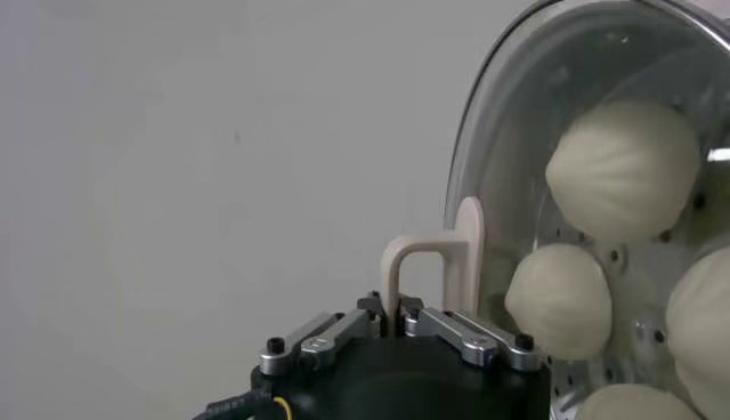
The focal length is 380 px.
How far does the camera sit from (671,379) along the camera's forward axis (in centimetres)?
19.0

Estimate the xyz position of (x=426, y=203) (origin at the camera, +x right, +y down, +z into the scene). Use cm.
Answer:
(7.3, -1.2, 47.7)

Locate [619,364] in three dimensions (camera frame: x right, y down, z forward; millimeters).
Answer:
(152, 91, 225)

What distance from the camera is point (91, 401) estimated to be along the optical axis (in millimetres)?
488

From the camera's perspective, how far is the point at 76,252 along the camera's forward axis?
0.476m

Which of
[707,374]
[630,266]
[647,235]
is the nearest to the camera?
[707,374]

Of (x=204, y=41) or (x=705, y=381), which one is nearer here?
(x=705, y=381)

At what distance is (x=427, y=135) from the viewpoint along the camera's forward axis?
1.545 feet

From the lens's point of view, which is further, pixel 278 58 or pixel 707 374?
pixel 278 58

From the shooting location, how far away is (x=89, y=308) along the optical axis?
481mm

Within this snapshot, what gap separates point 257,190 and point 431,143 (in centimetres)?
22.7

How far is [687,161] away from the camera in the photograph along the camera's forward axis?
0.171 meters

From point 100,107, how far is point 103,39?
0.271 feet

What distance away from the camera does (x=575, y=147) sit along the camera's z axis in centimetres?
19.4

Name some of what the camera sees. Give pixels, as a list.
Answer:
- glass (502, 137)

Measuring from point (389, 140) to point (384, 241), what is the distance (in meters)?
0.127

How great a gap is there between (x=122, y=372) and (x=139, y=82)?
0.373 meters

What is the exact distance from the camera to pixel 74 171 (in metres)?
0.468
